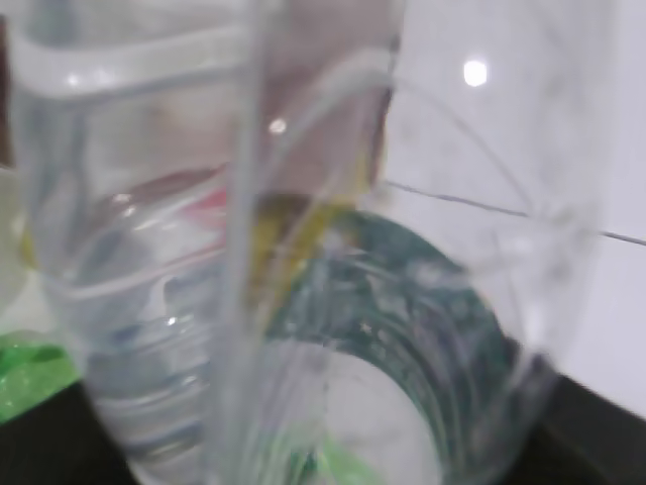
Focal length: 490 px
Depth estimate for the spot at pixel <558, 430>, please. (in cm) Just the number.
6.6
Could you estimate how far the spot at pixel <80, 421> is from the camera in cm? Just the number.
6.9
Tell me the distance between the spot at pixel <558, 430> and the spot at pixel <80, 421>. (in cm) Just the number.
6.5
